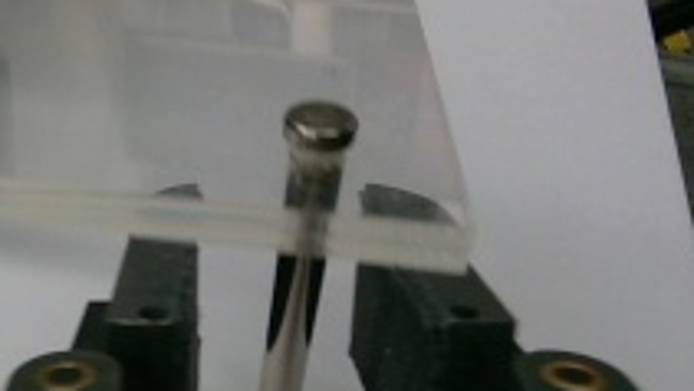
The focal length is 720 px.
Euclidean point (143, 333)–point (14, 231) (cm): 9.1
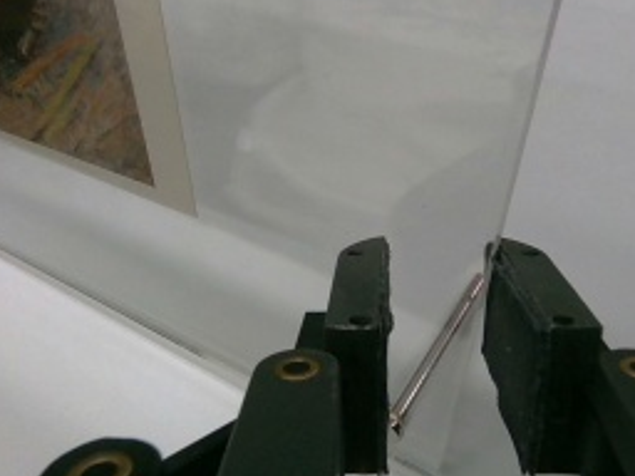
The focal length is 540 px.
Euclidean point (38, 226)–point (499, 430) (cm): 18.8
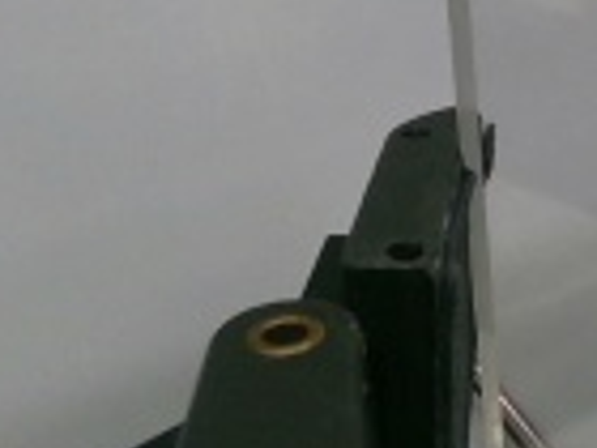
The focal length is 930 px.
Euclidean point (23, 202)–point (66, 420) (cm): 4.5
